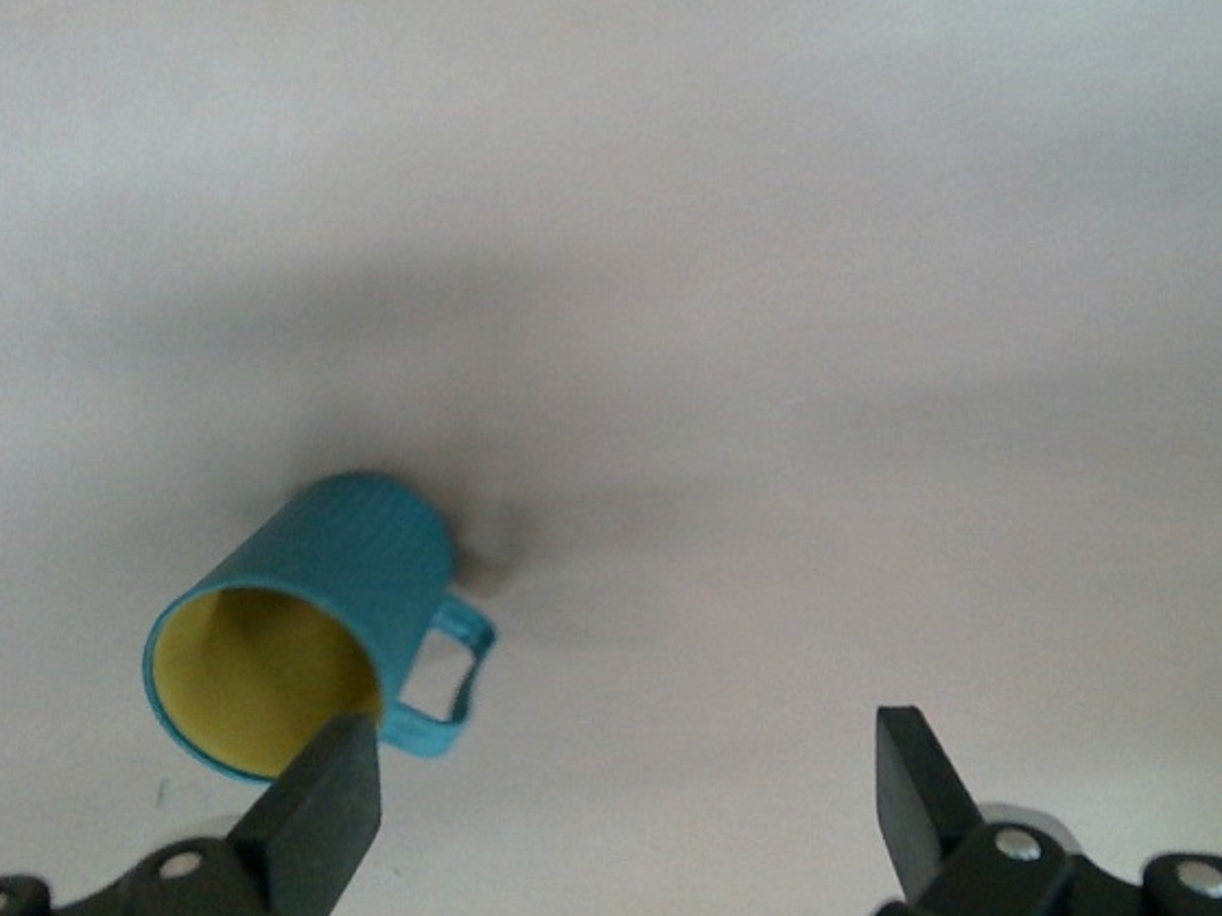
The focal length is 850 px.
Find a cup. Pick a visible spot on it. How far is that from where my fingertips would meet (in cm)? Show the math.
Where the fingertips would meet: pixel (629, 724), depth ≈ 16.4 cm
Cup: pixel (302, 630), depth ≈ 31.2 cm
Forward = object depth - fingertip depth = 31.2 - 16.4 = 14.8 cm
Right of the fingertips ≈ -13.1 cm
Down from the fingertips ≈ 2.0 cm
Straight-line distance = √(forward² + right² + down²) = √(14.8² + (-13.1)² + 2.0²) = 19.9 cm
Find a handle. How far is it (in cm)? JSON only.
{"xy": [414, 731], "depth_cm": 30.5}
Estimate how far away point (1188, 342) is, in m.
0.334
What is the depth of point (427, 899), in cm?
42.5
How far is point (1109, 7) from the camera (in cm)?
29.7
